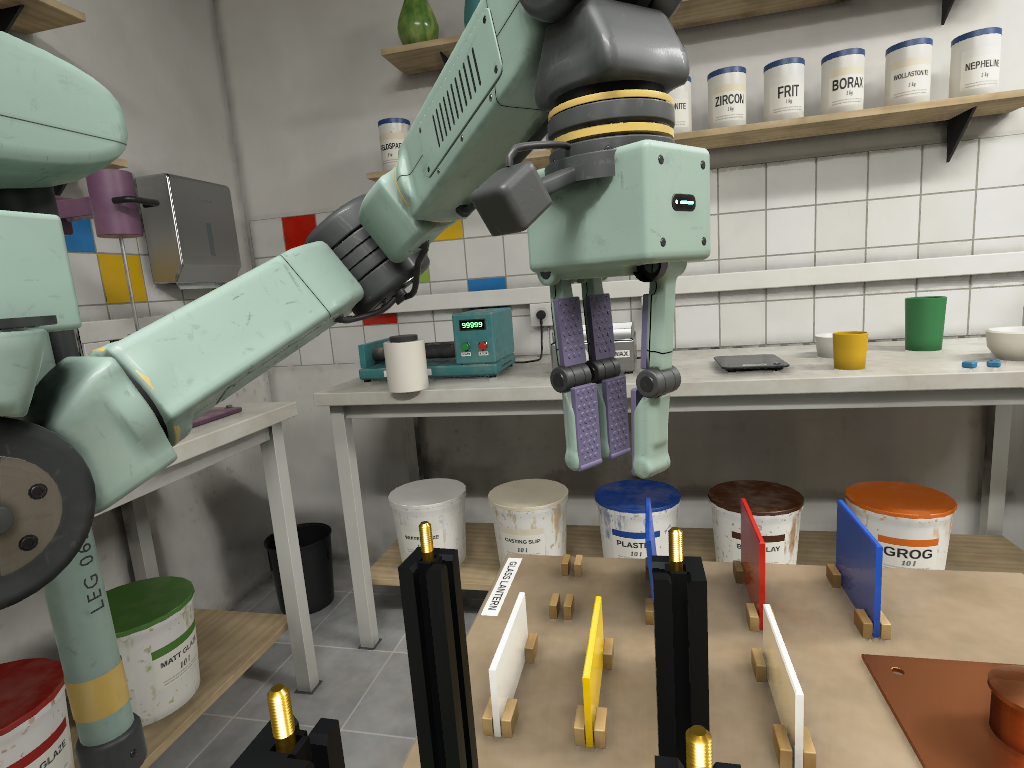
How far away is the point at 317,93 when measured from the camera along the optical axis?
86.19 inches

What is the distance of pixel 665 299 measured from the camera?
28.4cm

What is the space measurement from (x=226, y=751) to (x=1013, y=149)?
9.182 feet

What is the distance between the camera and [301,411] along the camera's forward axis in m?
2.46

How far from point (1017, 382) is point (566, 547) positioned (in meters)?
1.32

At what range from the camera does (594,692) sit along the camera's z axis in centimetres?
34.6

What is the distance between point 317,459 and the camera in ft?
8.15

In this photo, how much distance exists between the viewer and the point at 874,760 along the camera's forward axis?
1.019 ft

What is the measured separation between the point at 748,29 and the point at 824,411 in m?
1.27

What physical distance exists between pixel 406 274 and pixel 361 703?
1523 millimetres

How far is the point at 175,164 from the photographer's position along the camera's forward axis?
6.602ft

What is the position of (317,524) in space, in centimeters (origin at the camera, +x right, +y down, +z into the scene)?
(-76.4, 55.2, 227.6)

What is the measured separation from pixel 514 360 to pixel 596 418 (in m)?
1.66

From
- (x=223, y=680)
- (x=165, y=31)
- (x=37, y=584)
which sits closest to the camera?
(x=37, y=584)

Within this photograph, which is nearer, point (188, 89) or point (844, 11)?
point (844, 11)

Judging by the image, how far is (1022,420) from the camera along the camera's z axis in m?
1.87

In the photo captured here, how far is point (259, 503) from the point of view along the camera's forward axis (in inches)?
93.81

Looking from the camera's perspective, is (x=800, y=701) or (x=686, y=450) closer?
(x=800, y=701)

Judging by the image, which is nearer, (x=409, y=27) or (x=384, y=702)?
(x=384, y=702)

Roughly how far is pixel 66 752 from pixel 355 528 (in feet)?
2.76

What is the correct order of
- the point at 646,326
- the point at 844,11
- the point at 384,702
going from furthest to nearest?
the point at 844,11 > the point at 384,702 > the point at 646,326

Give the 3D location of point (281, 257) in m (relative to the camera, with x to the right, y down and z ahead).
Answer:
(-0.192, -0.105, 0.483)

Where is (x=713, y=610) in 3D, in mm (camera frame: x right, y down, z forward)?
(159, 179, 458)
